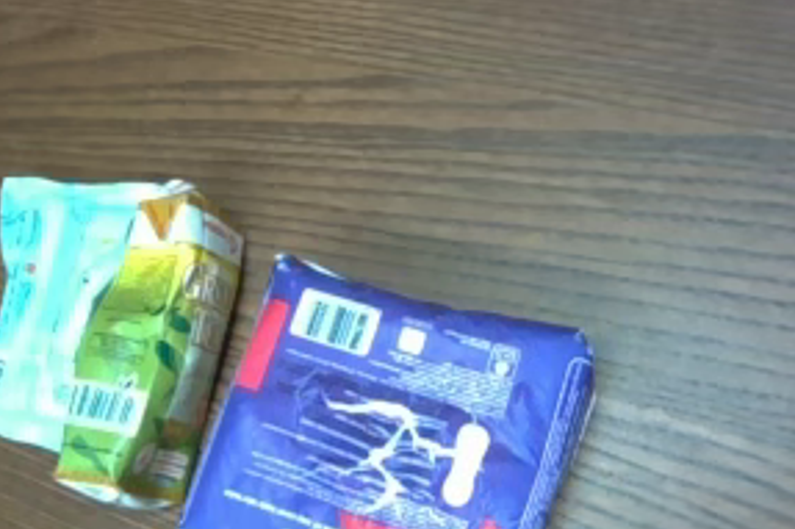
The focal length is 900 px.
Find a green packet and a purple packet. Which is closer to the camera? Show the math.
Green packet: pixel (153, 333), depth ≈ 37.7 cm
Purple packet: pixel (405, 405), depth ≈ 32.7 cm
Comparison: 32.7 < 37.7
Closer: purple packet
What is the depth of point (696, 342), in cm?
35.4
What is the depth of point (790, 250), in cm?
34.9
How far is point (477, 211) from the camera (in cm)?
39.4
